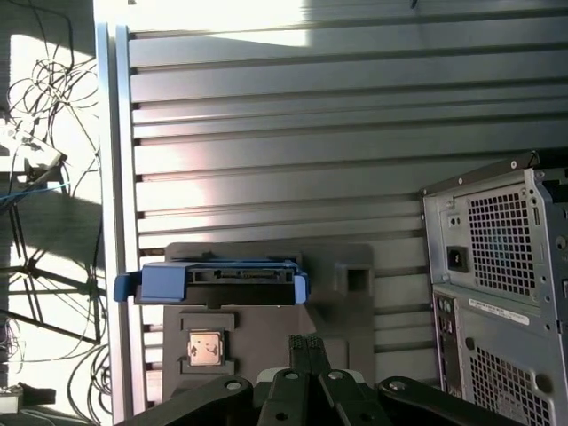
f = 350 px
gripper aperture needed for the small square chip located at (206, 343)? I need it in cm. 3.4
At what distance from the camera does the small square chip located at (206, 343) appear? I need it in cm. 34.9
